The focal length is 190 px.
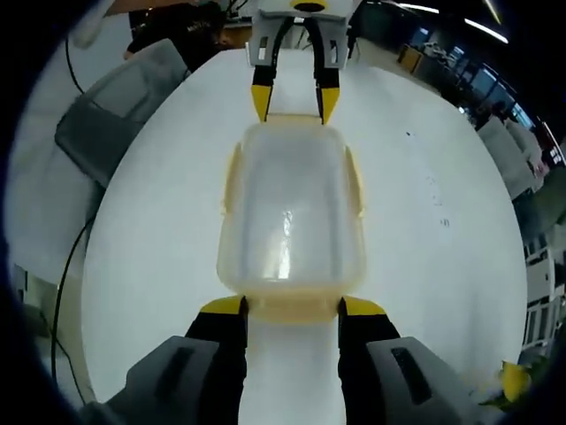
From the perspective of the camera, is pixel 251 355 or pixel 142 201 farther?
pixel 142 201

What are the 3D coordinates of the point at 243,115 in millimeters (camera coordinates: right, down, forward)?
(-86, -184, 300)

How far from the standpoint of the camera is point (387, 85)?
1.496ft

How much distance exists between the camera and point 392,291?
0.193 m

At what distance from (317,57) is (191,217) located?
0.768ft

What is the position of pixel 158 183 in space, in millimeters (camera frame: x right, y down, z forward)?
(-198, -49, 228)

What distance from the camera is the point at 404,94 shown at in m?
0.449

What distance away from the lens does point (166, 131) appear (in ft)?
0.909

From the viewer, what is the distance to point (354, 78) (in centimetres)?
43.4

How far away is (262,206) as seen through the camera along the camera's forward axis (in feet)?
0.649

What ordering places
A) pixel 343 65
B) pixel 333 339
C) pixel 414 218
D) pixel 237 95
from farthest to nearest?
1. pixel 237 95
2. pixel 414 218
3. pixel 333 339
4. pixel 343 65

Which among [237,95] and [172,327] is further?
[237,95]

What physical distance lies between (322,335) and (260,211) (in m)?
0.150

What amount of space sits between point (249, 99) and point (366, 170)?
0.884 feet

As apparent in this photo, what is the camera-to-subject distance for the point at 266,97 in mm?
167

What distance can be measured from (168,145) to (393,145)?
0.413 meters

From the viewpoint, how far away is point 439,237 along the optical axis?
23.0 cm
